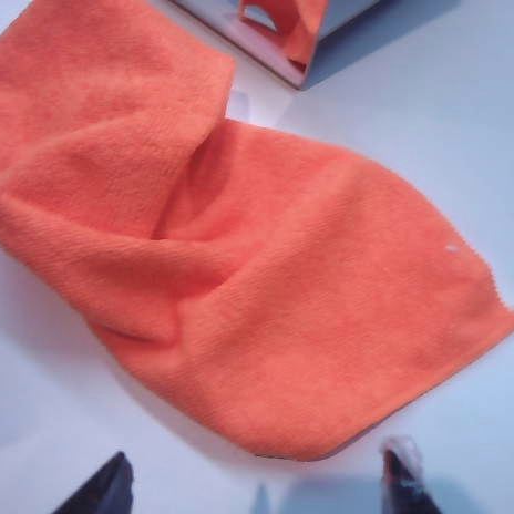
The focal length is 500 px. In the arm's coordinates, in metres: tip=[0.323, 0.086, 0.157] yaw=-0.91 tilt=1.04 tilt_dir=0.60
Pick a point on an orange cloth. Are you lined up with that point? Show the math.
Orange cloth: pixel (265, 276)
Going straight down, the gripper lands at: (254, 497)
Gap right in the picture ≈ -0.002 m
Gap up in the picture ≈ 0.084 m
Picture right, in the arm's axes = (cos(yaw), sin(yaw)) = (cos(-0.91), sin(-0.91)) = (0.614, -0.790)
Picture up, in the arm's axes = (-sin(yaw), cos(yaw)) = (0.790, 0.614)
Move = gap right · picture right + gap up · picture up = -0.002 · (0.614, -0.790) + 0.084 · (0.790, 0.614) = (0.065, 0.053) m
Target = tip + move = (0.323, 0.086) + (0.065, 0.053) = (0.388, 0.139) m
Distance to move = √(0.065² + 0.053²) = 0.084 m
Lined up (within 0.02 m)? 0.084 ≥ 0.02, so no
